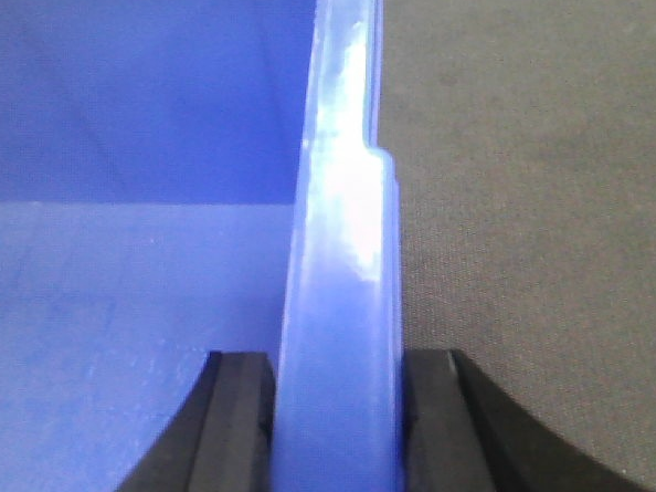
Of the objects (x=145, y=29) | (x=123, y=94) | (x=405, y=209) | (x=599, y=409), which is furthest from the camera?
(x=405, y=209)

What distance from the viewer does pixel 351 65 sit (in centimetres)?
13.6

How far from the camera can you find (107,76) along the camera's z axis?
0.248 meters

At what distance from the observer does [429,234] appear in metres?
0.347

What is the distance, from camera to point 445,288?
32.7 centimetres

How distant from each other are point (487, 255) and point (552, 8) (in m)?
0.254

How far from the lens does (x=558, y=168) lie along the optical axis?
367 mm

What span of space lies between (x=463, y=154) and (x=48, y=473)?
30.9cm

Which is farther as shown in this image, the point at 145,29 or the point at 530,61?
the point at 530,61

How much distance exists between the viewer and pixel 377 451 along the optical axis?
0.310 ft

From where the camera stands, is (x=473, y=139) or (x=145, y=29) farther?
(x=473, y=139)

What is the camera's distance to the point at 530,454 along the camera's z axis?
0.249 ft

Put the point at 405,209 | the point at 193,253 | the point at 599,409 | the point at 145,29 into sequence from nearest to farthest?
the point at 145,29 < the point at 599,409 < the point at 193,253 < the point at 405,209

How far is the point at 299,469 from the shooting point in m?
0.094

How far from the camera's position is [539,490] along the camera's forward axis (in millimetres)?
67

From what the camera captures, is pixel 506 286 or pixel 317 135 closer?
pixel 317 135

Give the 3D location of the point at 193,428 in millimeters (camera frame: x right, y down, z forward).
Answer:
(-22, 29, 89)

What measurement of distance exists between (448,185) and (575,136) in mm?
99

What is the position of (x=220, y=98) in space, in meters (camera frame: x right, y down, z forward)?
(-0.051, -0.070, 0.259)

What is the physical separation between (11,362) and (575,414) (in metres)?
0.298

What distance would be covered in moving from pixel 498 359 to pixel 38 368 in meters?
0.248

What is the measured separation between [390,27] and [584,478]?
1.461ft

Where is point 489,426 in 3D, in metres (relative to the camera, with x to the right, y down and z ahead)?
(0.025, 0.027, 0.084)
